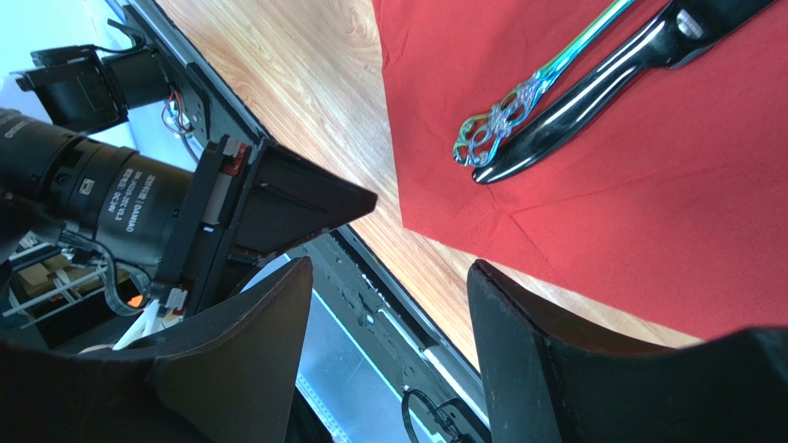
If a cover slid in from the right edge of the image, would the knife at 693,23 be hidden before or after the ornate bluish handle at 485,130?

before

From the camera's view, to which side is the gripper displaced from the knife at 693,23, right or left?

left

